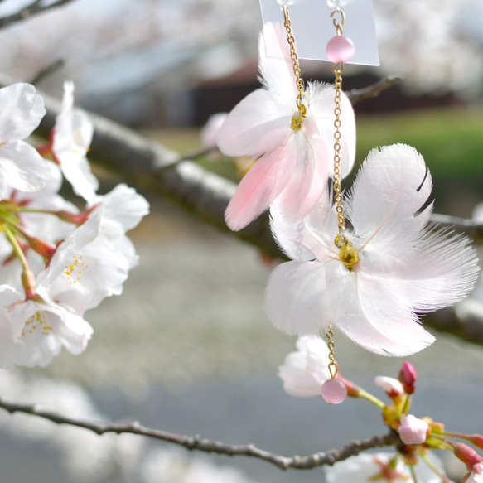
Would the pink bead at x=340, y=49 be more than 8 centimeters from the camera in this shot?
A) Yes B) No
A
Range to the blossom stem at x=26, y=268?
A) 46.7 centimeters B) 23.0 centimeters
B
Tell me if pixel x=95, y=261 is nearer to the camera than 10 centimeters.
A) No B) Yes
A
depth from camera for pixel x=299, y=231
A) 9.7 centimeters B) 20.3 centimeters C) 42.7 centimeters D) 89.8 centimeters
B
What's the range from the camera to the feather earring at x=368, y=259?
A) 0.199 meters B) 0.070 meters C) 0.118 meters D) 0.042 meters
A
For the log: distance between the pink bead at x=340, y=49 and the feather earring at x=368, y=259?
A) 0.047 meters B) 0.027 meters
A
